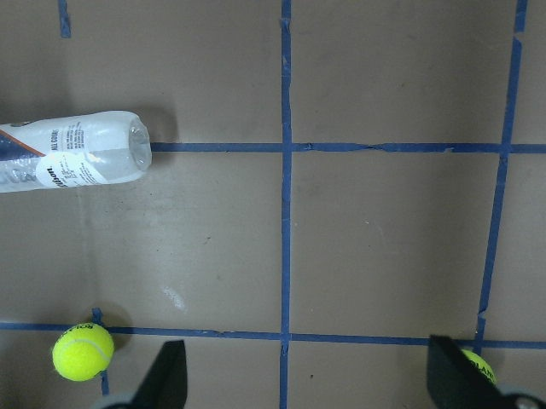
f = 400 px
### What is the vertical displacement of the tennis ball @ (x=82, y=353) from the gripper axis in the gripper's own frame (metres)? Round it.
0.15 meters down

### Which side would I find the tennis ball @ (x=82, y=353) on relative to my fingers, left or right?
left

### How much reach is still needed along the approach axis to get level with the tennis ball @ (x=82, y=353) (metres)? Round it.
approximately 0.29 meters

